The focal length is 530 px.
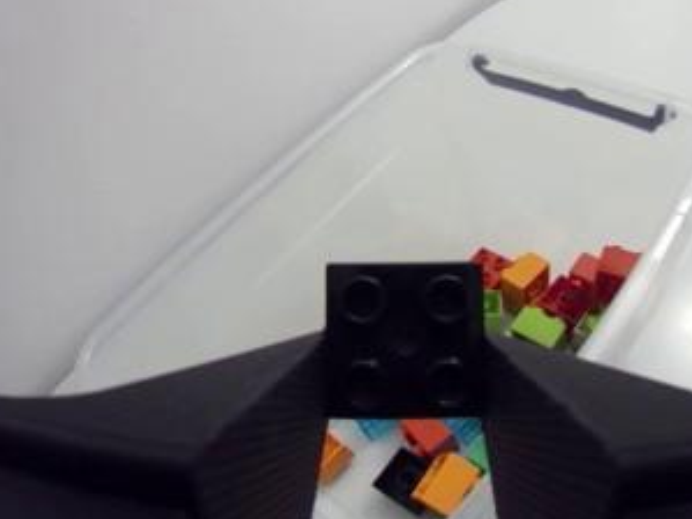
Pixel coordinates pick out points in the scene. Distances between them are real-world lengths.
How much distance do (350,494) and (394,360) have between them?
0.27 metres

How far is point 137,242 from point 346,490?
32.0 centimetres

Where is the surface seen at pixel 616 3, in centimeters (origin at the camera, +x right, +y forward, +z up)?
(35.9, 57.4, 33.9)

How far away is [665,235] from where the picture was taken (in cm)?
16.4

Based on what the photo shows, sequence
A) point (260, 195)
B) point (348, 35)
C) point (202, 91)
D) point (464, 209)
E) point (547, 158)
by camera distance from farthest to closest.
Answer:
point (348, 35)
point (202, 91)
point (464, 209)
point (547, 158)
point (260, 195)

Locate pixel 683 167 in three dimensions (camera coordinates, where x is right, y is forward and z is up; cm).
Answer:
(16.2, 21.2, 4.1)

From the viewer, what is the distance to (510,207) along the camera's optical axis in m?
0.35

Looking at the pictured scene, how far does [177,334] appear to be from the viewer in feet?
0.84

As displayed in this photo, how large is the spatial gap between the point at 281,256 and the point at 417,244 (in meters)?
0.11

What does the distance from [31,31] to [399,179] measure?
32.7cm

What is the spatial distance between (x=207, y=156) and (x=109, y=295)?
176 mm

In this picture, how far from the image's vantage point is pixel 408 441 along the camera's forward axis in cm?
30.6

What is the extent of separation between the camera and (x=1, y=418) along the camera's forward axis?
0.142ft

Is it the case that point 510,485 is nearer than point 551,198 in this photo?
Yes

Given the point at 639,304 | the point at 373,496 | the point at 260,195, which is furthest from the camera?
the point at 373,496

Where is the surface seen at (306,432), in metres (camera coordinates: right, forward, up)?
(-0.007, 0.086, -0.029)

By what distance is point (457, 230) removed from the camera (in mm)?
366

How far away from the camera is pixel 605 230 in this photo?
0.29 m

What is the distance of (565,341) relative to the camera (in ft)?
1.03

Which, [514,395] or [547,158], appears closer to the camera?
[514,395]

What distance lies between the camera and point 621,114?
0.758 ft

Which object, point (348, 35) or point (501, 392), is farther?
point (348, 35)

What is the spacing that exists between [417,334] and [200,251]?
0.18 m
